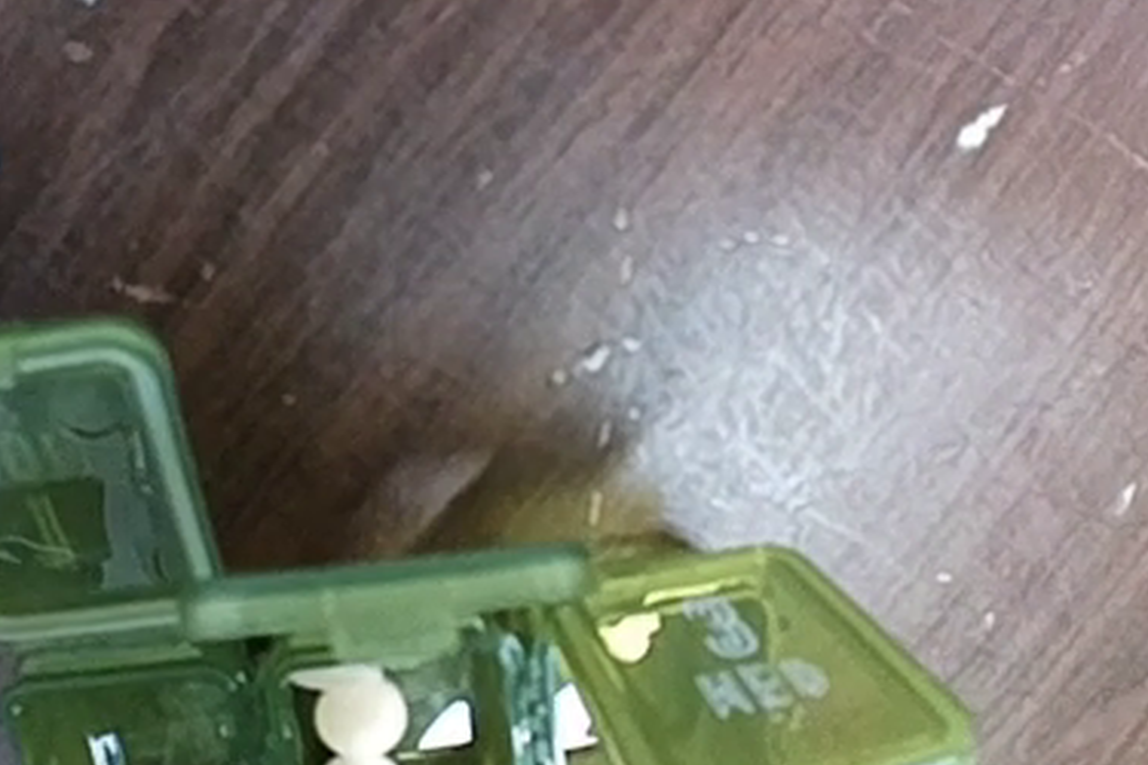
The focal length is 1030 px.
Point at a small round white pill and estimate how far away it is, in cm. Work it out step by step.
Location: (362, 714)
Opposite edges: (313, 717), (408, 717)
Size in the image = 408 - 313 = 95 px
Actual size ≈ 1.2 cm
Depth = focal length * actual size / size in the image = 1030 * 1.2 / 95 = 13.0 cm
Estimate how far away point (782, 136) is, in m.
0.12
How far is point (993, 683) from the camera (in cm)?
14.0
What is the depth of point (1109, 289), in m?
0.13
